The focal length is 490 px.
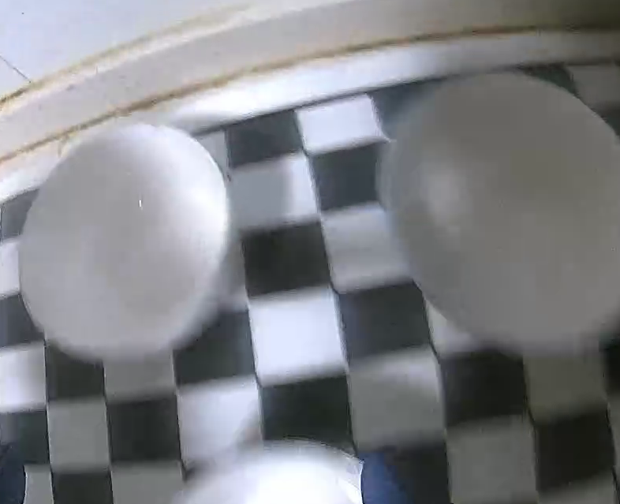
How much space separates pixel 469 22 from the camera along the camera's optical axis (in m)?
0.269

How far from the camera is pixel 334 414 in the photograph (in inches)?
8.66

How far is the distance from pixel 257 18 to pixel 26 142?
0.189 meters

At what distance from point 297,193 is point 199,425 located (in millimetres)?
131

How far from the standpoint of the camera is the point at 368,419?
0.217 meters

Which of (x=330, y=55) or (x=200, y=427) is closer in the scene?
(x=200, y=427)

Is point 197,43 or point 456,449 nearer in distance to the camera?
point 456,449

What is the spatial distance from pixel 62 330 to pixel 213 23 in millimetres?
198

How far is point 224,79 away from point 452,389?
0.719 feet

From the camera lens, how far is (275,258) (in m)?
0.247

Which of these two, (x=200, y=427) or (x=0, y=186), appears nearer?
(x=200, y=427)

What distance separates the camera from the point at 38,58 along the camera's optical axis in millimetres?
269

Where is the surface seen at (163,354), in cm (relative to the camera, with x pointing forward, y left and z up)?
(24.2, 7.7, -5.4)

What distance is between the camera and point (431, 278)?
22.1 centimetres

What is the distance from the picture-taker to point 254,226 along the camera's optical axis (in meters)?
0.254

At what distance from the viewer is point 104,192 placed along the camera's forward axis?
0.785 feet

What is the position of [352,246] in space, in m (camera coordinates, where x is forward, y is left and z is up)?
(0.242, -0.021, 0.003)

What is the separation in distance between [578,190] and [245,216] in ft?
0.602

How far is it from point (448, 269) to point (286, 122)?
12.0 cm

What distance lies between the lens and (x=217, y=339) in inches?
9.43

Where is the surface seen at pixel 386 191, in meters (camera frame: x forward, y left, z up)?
(0.234, -0.038, 0.030)
